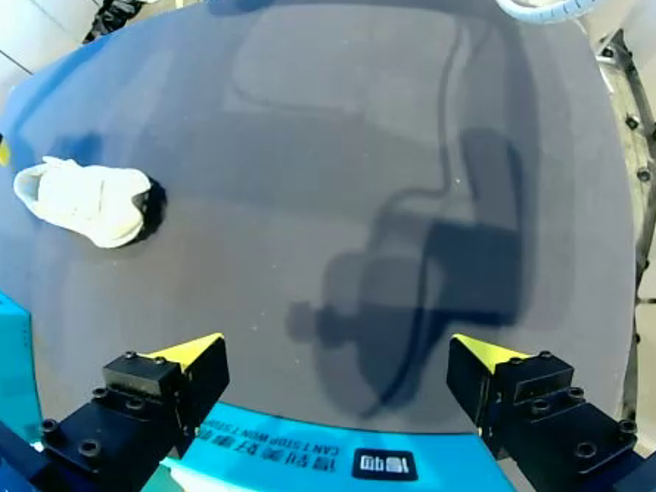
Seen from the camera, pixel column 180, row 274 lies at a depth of 35.2 cm.
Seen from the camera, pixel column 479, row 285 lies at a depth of 30.2 cm.
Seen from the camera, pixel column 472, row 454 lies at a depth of 23.3 cm.
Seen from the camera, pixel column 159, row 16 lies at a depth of 43.9 cm.
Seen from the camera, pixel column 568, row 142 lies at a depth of 30.1 cm.
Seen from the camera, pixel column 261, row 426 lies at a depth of 28.6 cm.
